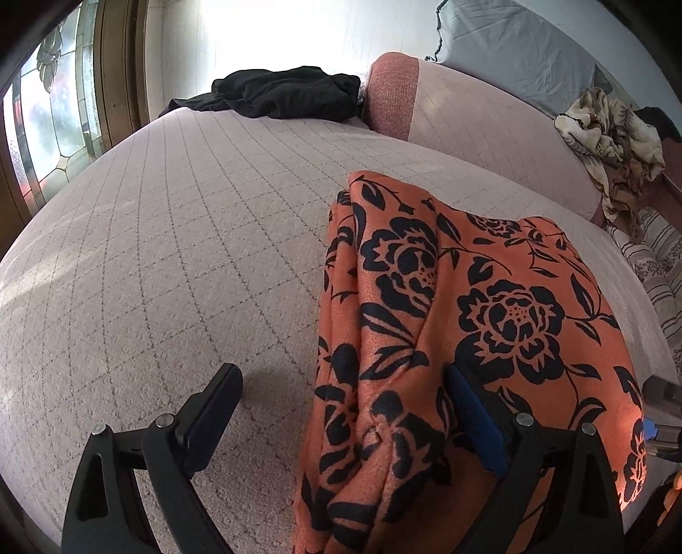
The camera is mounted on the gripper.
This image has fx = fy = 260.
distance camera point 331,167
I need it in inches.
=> 11.6 inches.
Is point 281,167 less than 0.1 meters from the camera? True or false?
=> False.
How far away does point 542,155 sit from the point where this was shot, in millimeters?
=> 428 millimeters.
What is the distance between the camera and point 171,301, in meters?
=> 0.141 meters.
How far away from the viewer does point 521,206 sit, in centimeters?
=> 34.7 centimeters.
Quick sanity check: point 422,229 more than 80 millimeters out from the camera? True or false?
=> True.
